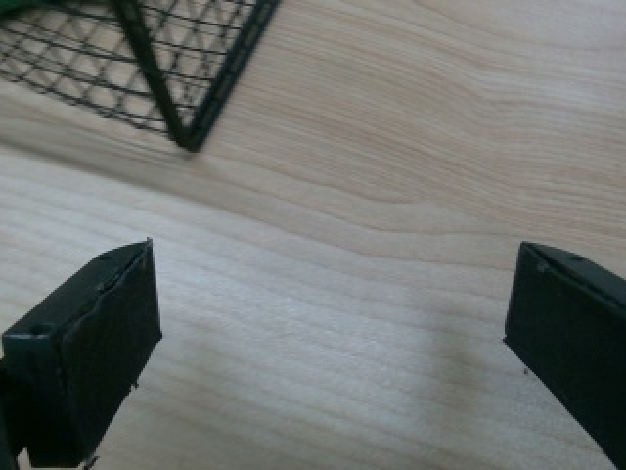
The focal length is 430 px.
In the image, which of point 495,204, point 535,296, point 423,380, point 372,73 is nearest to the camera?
point 535,296

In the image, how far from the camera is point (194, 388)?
0.112m

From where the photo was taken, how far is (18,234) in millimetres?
129

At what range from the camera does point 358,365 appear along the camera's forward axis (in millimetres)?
115

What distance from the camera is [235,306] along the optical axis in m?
0.121

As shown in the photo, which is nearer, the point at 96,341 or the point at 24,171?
the point at 96,341

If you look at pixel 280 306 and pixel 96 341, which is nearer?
pixel 96 341

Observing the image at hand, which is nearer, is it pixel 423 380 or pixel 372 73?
pixel 423 380

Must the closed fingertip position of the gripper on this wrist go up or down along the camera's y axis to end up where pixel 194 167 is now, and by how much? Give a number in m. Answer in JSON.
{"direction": "up", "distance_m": 0.029}

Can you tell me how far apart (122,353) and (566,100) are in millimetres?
160

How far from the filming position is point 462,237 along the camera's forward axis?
0.130 meters

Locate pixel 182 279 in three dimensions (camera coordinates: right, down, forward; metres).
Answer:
(-0.038, 0.013, 0.124)

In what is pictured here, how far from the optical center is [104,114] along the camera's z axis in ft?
0.481

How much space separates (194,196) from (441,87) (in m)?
0.095

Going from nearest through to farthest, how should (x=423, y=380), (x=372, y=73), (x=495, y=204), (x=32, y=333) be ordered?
(x=32, y=333) < (x=423, y=380) < (x=495, y=204) < (x=372, y=73)

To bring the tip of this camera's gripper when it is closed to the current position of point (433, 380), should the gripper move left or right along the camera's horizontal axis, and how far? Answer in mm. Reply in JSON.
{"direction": "right", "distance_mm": 27}

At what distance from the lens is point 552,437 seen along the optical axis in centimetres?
10.9

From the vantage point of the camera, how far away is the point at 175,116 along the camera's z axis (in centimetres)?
12.2

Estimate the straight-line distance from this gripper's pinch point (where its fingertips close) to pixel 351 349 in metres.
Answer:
0.026

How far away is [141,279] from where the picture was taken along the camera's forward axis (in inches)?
3.27

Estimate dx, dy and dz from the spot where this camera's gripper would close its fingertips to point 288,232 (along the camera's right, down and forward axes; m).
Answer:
(-0.012, -0.007, 0.017)

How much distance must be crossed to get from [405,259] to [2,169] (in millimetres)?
136

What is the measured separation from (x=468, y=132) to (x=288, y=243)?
0.073 meters

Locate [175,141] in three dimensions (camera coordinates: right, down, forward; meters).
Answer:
(-0.044, -0.030, 0.134)

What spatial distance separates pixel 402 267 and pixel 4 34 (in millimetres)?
174

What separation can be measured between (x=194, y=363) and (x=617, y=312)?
95mm

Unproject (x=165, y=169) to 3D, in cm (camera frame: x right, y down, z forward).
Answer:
(-4.9, -2.2, 13.9)
